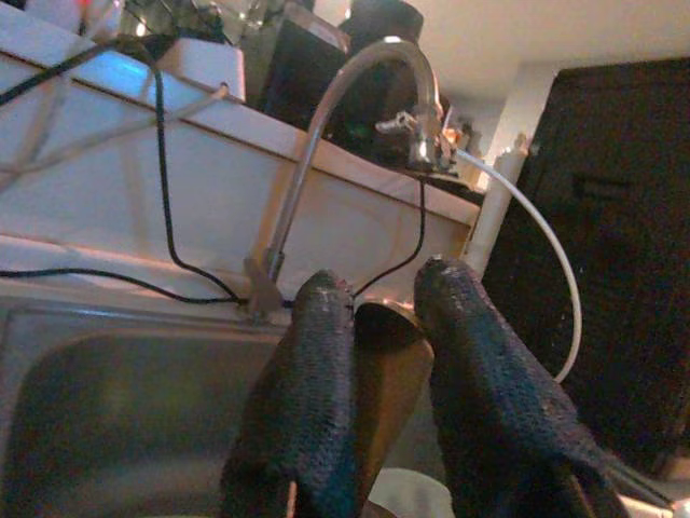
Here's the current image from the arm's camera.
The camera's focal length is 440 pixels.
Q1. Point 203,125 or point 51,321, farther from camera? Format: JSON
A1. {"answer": "point 203,125"}

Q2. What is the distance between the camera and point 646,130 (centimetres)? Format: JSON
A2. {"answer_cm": 49.6}

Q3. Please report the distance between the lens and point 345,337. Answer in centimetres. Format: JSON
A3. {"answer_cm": 7.5}

